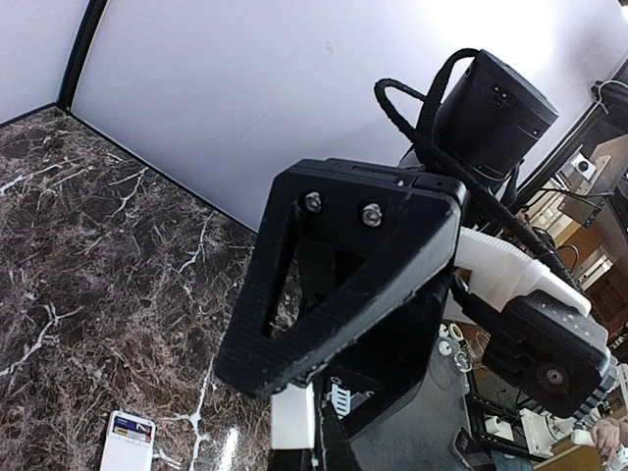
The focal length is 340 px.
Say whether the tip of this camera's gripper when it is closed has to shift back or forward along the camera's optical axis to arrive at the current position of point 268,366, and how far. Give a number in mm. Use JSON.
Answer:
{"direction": "back", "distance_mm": 19}

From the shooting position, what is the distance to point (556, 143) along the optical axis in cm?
57.5

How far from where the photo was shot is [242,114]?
0.65m

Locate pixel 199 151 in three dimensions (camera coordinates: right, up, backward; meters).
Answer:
(-0.234, 0.188, -0.704)

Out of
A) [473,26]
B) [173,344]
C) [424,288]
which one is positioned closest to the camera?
[424,288]

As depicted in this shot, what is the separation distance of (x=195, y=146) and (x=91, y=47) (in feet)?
1.22

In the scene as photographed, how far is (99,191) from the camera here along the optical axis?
52.2 cm

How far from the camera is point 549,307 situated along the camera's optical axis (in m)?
0.10

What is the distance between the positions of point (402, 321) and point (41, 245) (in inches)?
19.33

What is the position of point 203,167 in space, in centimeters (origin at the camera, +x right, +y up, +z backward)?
(-22.9, 15.6, -72.2)

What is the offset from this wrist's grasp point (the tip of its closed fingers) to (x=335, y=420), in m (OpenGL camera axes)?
(0.005, 0.007, 0.014)

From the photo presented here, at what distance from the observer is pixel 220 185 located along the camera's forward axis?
2.435 feet

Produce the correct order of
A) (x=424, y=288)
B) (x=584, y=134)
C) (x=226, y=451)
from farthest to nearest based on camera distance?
1. (x=584, y=134)
2. (x=226, y=451)
3. (x=424, y=288)

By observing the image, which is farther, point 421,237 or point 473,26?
point 473,26

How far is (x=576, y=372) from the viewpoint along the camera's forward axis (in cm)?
8.5

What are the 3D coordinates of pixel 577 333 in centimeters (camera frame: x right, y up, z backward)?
(9.2, -3.3, -8.5)

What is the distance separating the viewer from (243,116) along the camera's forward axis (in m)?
0.65

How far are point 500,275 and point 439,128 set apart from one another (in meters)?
0.09

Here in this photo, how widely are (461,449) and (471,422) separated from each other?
0.13 meters

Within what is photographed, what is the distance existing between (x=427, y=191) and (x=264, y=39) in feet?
1.98

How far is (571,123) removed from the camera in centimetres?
54.3

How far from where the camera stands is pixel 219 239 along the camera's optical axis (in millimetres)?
631

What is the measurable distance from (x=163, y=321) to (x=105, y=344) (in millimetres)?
96

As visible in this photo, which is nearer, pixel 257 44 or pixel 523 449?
pixel 257 44

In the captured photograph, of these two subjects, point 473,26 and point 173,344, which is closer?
point 173,344

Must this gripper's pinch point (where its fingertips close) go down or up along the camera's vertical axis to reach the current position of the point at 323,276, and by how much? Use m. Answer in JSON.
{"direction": "up", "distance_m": 0.037}

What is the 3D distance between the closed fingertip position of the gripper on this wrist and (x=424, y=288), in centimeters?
6.3
